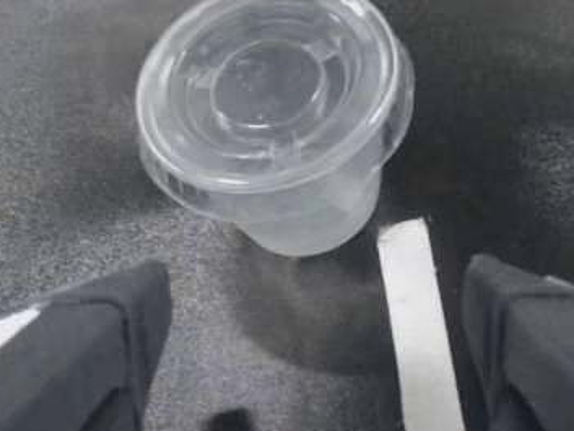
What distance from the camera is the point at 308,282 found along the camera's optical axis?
189 mm

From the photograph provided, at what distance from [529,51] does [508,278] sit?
10.8cm

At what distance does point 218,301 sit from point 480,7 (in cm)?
8.3

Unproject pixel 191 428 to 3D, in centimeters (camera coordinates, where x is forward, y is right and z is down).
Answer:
(17.8, -1.7, 3.7)

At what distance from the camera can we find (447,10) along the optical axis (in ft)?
0.72

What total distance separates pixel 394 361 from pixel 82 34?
111mm

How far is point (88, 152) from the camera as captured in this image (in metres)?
0.22

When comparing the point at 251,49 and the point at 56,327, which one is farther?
the point at 251,49

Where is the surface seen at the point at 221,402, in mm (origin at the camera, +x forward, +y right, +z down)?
(179, -11, 33)

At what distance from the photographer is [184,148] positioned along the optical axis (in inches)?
6.57

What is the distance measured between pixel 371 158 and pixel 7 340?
8.9 centimetres

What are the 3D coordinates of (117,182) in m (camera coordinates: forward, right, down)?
(0.212, -0.034, -0.007)

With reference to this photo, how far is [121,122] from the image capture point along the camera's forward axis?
0.725 feet

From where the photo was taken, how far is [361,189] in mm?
178

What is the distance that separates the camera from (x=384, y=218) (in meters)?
0.19

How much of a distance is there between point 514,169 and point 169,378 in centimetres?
7.4

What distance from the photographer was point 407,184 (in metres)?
0.20

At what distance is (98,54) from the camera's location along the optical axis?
234 millimetres

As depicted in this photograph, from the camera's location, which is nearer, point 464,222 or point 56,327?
point 56,327

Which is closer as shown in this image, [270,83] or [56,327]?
[56,327]

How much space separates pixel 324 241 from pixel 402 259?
14 millimetres
